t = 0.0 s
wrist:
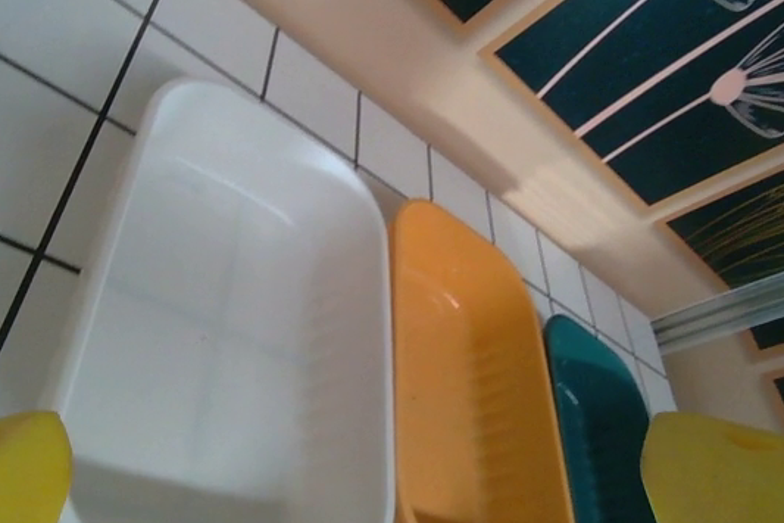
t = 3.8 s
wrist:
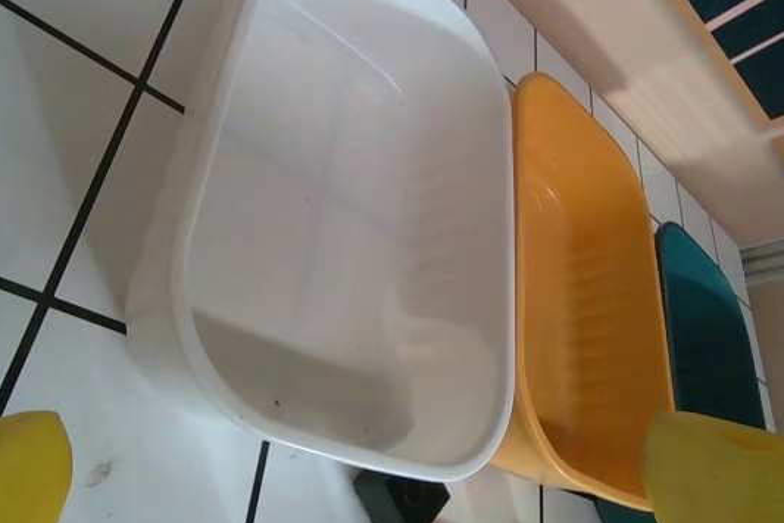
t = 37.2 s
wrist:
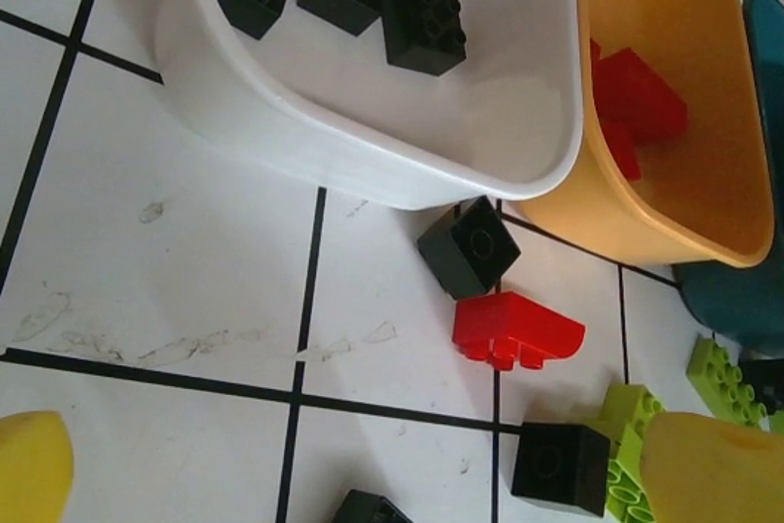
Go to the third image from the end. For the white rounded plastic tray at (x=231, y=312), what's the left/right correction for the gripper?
left by 0.069 m
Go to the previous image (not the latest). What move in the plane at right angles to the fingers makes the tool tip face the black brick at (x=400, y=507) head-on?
right by 0.021 m / down by 0.142 m
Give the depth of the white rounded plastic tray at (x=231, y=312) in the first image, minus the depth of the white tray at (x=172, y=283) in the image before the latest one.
0.176 m
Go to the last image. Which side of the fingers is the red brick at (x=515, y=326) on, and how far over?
right by 0.065 m
